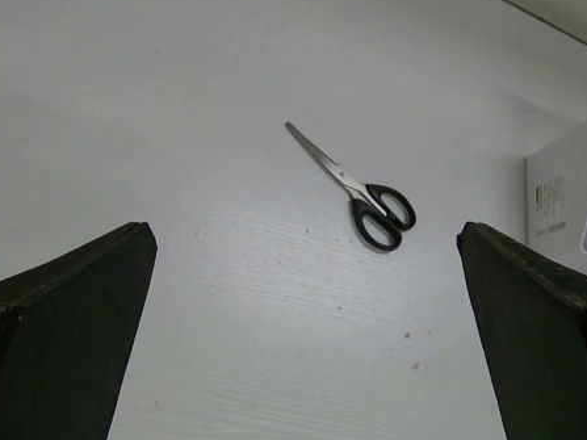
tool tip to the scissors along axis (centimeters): 21
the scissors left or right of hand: right
